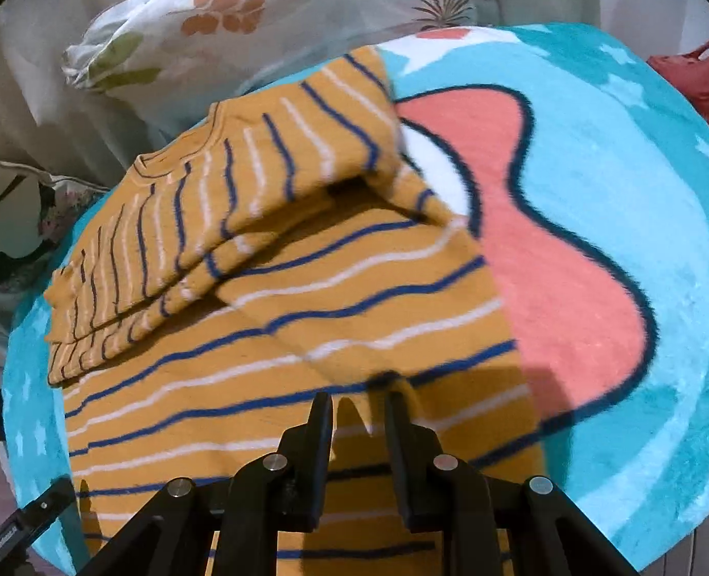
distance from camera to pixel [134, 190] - 275 mm
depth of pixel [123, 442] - 161 mm
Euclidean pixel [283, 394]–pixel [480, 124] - 209 mm
